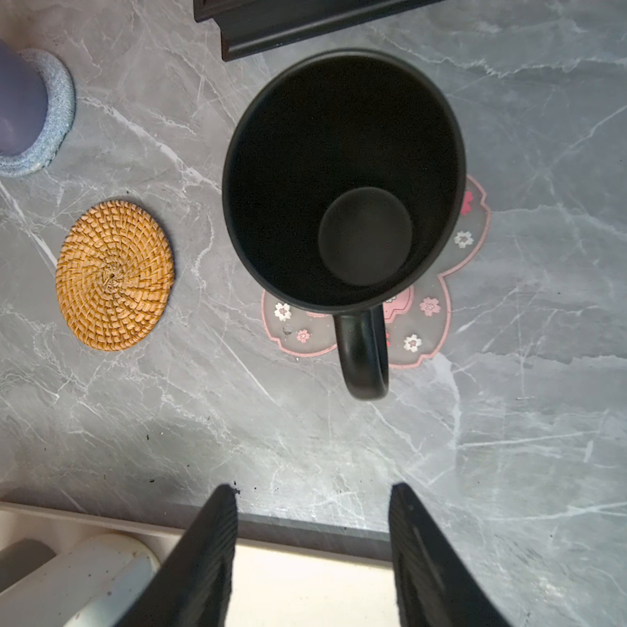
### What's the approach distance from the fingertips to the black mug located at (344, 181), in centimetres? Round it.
16 cm

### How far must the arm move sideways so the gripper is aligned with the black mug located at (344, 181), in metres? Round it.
0.02 m to the right

